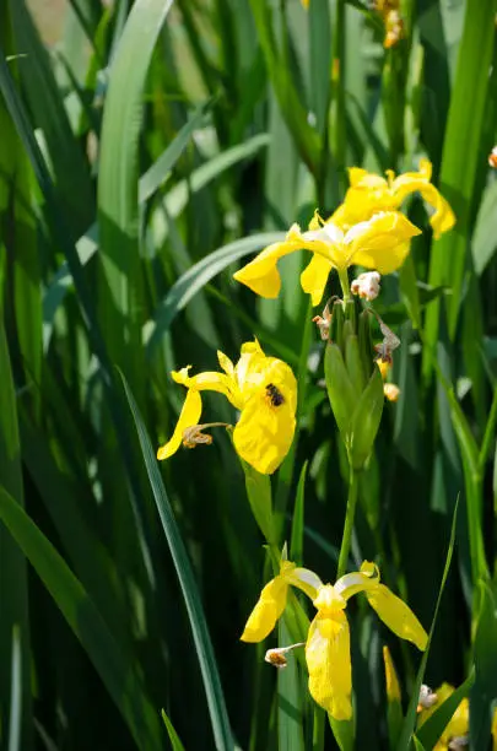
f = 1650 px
From the camera's point of view, is pixel column 244, row 539 or the yellow petal at column 266, row 416 farther away?
pixel column 244, row 539
I'm trying to tell which is farther from the camera, pixel column 118, row 403 or the flower stem at column 349, row 523.
pixel column 118, row 403
depth check: pixel column 30, row 328 beyond pixel column 487, row 628? (Y/N)
Y
